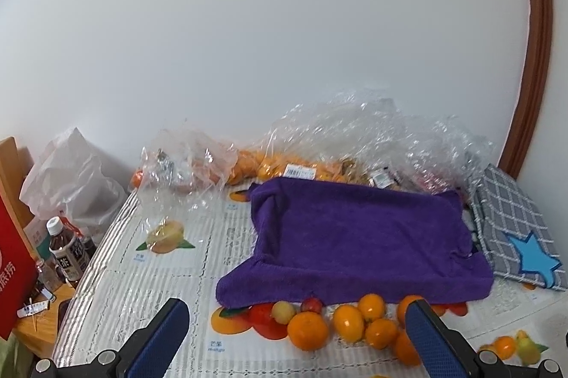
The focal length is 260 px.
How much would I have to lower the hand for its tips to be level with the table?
14.1 cm
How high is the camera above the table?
25.0 cm
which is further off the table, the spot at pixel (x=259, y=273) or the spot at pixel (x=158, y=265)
The spot at pixel (x=259, y=273)
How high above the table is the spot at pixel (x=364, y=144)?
7.5 cm
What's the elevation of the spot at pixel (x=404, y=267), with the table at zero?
0.0 cm
